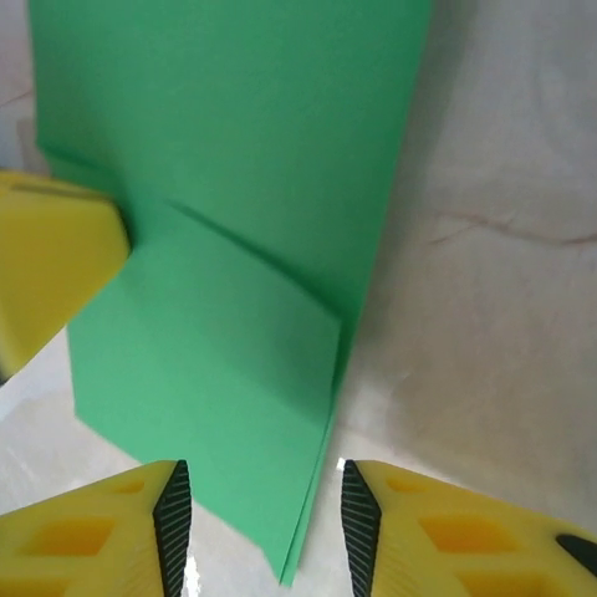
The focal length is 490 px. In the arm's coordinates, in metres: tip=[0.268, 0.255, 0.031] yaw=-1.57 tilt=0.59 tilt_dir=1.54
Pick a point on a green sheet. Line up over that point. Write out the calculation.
Green sheet: pixel (240, 123)
Where the gripper would land: (316, 425)
Error right in the picture ≈ -0.017 m
Error up in the picture ≈ 0.063 m
Picture right, in the arm's axes = (cos(yaw), sin(yaw)) = (cos(-1.57), sin(-1.57)) = (0.001, -1.000)
Picture up, in the arm's axes = (-sin(yaw), cos(yaw)) = (1.000, 0.001)
Move = error right · picture right + error up · picture up = -0.017 · (0.001, -1.000) + 0.063 · (1.000, 0.001) = (0.063, 0.017) m
New position = tip + move = (0.268, 0.255) + (0.063, 0.017) = (0.331, 0.272) m
Distance to move = √(0.063² + 0.017²) = 0.065 m
Lined up before moving (within 0.02 m)? 0.065 ≥ 0.02, so no
